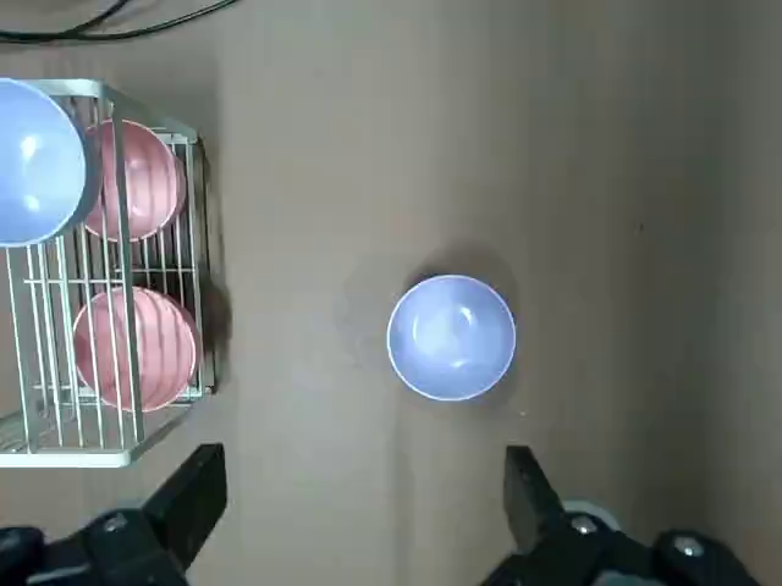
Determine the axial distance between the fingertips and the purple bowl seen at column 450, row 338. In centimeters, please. 38.2 cm
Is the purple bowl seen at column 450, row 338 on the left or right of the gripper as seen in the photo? right
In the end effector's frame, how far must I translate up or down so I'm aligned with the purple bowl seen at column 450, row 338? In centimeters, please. down by 4.2 cm
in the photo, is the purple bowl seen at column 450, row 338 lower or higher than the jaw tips higher
